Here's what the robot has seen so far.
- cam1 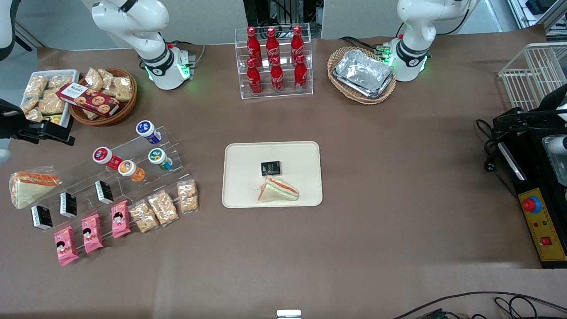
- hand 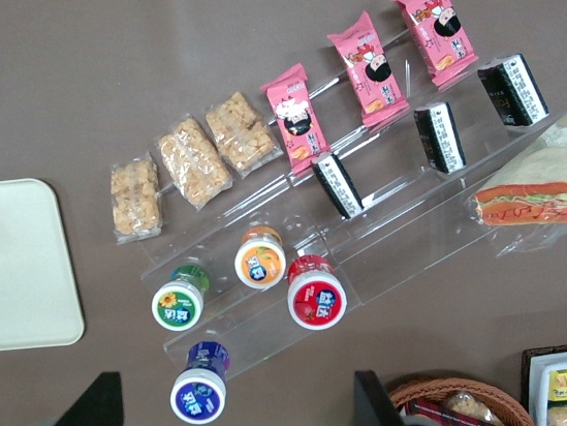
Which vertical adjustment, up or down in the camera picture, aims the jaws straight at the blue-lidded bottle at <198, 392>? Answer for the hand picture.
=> Shift down.
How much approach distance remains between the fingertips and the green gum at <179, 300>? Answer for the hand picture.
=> About 28.3 cm along the axis.
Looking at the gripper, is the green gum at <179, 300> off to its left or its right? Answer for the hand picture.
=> left
